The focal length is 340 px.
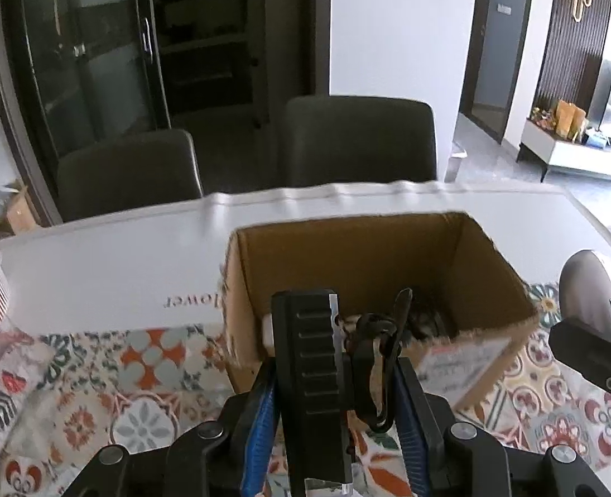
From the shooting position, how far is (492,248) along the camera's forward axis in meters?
0.279

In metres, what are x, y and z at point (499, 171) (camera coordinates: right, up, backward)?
(1.459, 0.624, -2.274)

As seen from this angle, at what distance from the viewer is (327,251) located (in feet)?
1.097

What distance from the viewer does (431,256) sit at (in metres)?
0.351

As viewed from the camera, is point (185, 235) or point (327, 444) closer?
point (327, 444)

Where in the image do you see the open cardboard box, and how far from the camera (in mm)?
(480, 258), 303 mm

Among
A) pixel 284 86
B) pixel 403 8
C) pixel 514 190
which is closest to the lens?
pixel 514 190

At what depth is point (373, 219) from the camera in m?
0.320

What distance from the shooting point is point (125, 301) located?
1.487ft

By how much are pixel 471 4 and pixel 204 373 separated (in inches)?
62.28

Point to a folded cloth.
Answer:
(0, 382)

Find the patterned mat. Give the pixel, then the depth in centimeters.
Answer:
(145, 404), 33.3 centimeters

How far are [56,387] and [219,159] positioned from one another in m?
2.189

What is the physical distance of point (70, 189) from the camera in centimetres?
65.4

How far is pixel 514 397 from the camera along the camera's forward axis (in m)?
0.313

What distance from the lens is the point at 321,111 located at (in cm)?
75.2

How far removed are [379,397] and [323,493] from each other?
37 mm

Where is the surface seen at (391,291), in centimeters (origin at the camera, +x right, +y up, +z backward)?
(9.8, -4.8, -38.1)

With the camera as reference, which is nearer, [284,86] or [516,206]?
[516,206]

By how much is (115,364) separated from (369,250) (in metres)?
0.342
